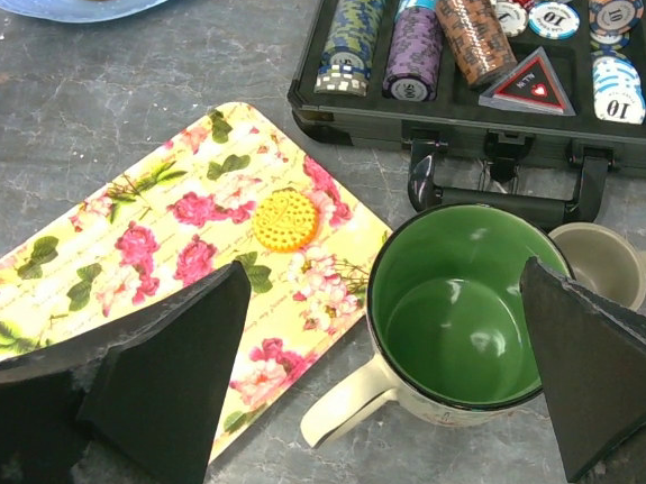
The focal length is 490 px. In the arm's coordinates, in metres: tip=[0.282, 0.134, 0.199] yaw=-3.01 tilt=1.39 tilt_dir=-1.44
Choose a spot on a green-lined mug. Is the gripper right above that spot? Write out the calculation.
Green-lined mug: at (452, 365)
Going straight down, the gripper lands at: (388, 341)
Offset right in the image ≈ 0.040 m
Offset up in the image ≈ 0.010 m (measured in the arm's xy plane; from this camera angle, the point appears below the landing spot)
Image right, in the arm's axes = (cos(yaw), sin(yaw)) = (cos(-3.01), sin(-3.01)) = (-0.991, -0.131)
Image up, in the arm's axes = (-sin(yaw), cos(yaw)) = (0.131, -0.991)
Move = offset right · image right + offset up · image up = 0.040 · (-0.991, -0.131) + 0.010 · (0.131, -0.991) = (-0.038, -0.015) m
Goal = tip + move = (0.282, 0.134) + (-0.038, -0.015) = (0.244, 0.119) m
Distance to move = √((-0.038)² + (-0.015)²) = 0.041 m
Lined up (within 0.02 m)? 0.041 ≥ 0.02, so no
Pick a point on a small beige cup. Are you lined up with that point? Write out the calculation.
Small beige cup: at (610, 266)
Going straight down, the gripper lands at: (388, 341)
Offset right in the image ≈ 0.143 m
Offset up in the image ≈ 0.065 m
Image right, in the arm's axes = (cos(yaw), sin(yaw)) = (cos(-3.01), sin(-3.01)) = (-0.991, -0.131)
Image up, in the arm's axes = (-sin(yaw), cos(yaw)) = (0.131, -0.991)
Move = offset right · image right + offset up · image up = 0.143 · (-0.991, -0.131) + 0.065 · (0.131, -0.991) = (-0.133, -0.083) m
Goal = tip + move = (0.282, 0.134) + (-0.133, -0.083) = (0.149, 0.051) m
Distance to move = √((-0.133)² + (-0.083)²) = 0.157 m
Lined up (within 0.02 m)? 0.157 ≥ 0.02, so no
